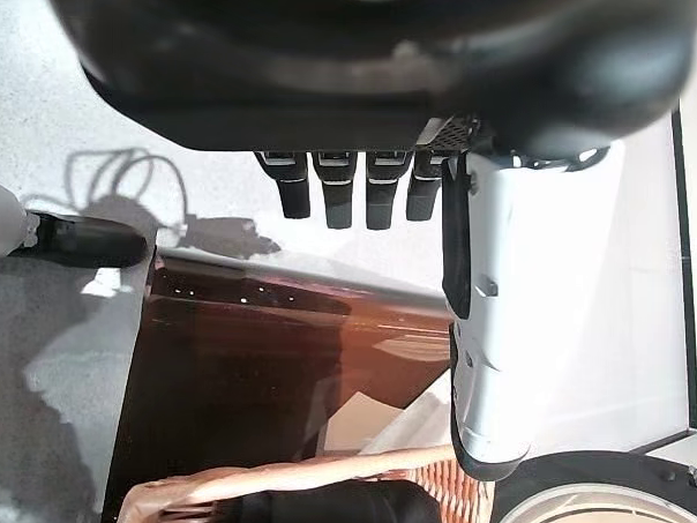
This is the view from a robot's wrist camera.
How far off is pixel (676,334) from whoever took this picture? Answer: Approximately 130.5 cm.
How far off is pixel (683,441) from whoever took this picture? Answer: Approximately 120.6 cm.
How far off is pixel (583,349) from whoever took this picture? Answer: Approximately 104.0 cm.
How far off is pixel (661,423) from whoever took this picture? Answer: Approximately 122.9 cm.
